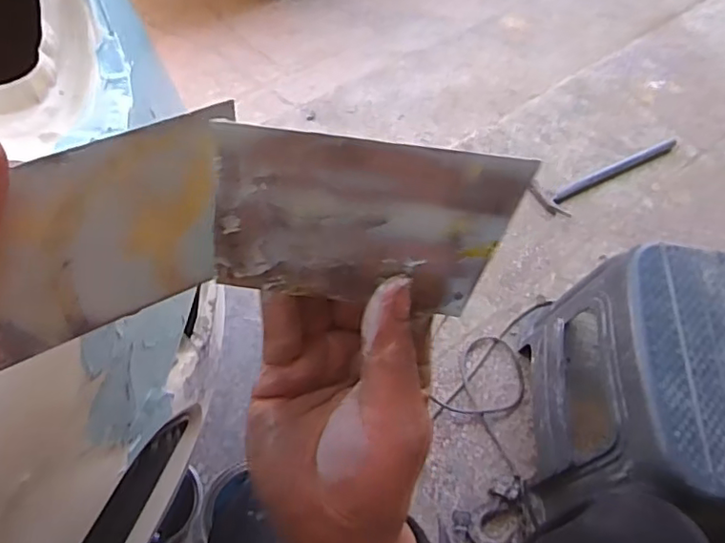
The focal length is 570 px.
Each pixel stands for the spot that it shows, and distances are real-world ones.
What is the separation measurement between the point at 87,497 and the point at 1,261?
0.33 meters

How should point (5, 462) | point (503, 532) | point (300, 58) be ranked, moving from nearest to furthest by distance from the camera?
point (5, 462)
point (503, 532)
point (300, 58)

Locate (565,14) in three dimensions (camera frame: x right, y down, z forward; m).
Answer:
(0.640, -0.809, 1.870)

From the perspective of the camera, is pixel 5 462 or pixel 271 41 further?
pixel 271 41

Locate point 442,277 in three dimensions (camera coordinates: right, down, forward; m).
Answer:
(0.035, 0.003, 0.257)

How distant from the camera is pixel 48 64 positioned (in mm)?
435

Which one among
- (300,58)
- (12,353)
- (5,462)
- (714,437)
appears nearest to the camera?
(12,353)

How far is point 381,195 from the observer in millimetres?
245

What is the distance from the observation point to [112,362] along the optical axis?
445 mm

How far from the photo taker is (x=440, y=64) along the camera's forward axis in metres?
1.58

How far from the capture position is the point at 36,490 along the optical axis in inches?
15.69

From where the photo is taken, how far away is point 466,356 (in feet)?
3.72

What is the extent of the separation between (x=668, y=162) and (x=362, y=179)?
1.52 metres

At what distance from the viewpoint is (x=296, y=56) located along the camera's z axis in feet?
5.33

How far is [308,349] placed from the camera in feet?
0.94

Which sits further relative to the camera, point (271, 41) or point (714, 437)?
point (271, 41)

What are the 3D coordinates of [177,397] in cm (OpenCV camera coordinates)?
(-19.5, 13.3, 59.3)

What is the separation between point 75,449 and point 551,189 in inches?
47.29

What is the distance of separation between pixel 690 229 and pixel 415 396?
4.619 ft

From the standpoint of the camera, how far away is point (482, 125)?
1.49m

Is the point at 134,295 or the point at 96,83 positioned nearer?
the point at 134,295

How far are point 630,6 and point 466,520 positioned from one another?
1708mm

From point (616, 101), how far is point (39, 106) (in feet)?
5.09
